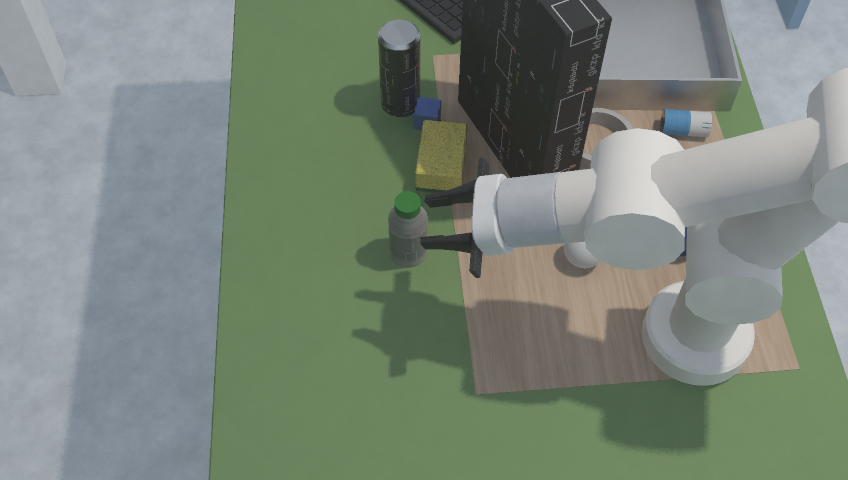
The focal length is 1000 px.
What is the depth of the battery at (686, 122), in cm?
129.4
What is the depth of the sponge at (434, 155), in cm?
126.7
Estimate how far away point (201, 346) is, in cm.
198.9
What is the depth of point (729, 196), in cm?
88.0
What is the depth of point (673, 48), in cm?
141.0
